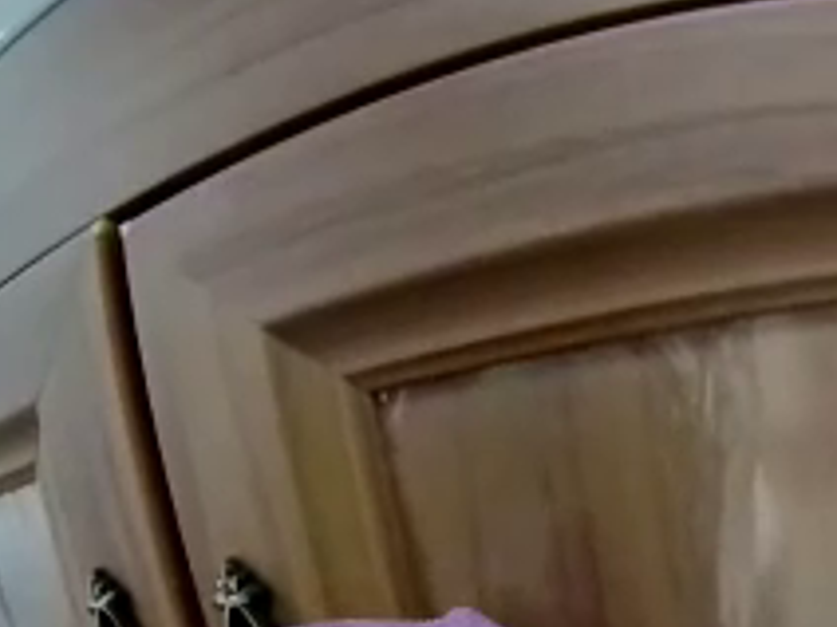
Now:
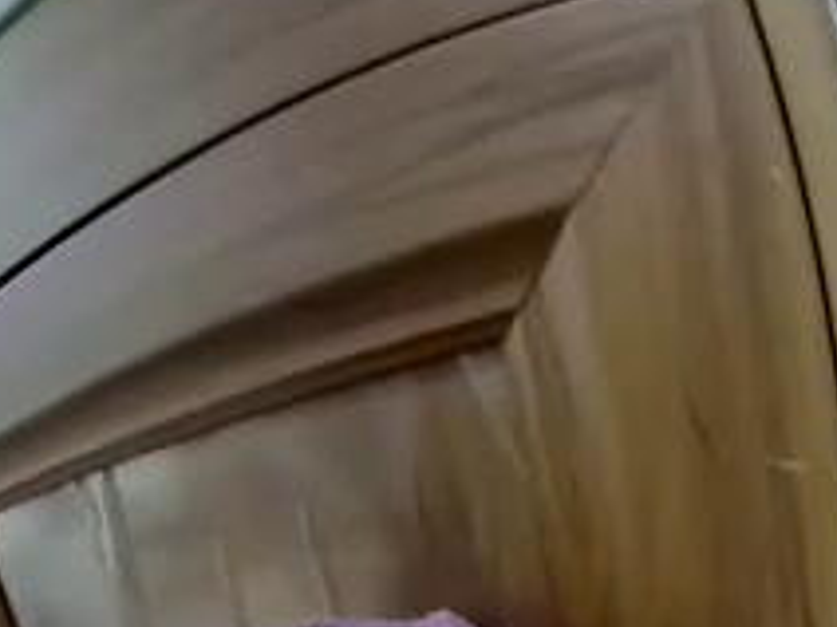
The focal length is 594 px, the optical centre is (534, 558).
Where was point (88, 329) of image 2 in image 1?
[798, 119]
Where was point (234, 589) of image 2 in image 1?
out of view
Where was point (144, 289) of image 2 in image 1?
out of view
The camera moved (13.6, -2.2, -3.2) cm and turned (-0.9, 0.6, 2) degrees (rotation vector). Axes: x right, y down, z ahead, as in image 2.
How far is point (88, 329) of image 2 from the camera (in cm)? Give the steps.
Match in image 1: (798, 119)
Lens distortion: too large to triangulate
Depth ≈ 10.8 cm
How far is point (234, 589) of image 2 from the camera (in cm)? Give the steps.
Match in image 1: out of view, so can't triangulate
Depth ≈ 12.7 cm
